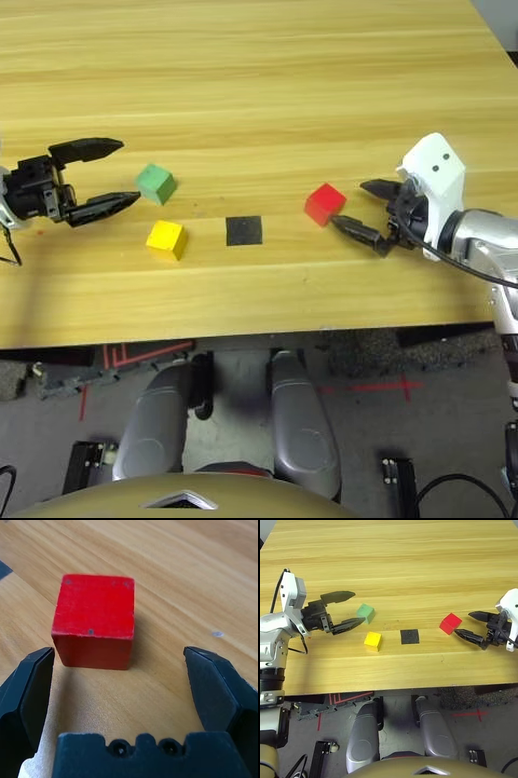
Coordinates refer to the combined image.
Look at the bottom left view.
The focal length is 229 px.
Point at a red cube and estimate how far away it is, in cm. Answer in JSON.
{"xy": [93, 612], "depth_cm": 11.2}
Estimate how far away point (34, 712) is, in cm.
8.9
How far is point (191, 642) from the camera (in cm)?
14.5
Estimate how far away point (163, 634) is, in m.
0.15
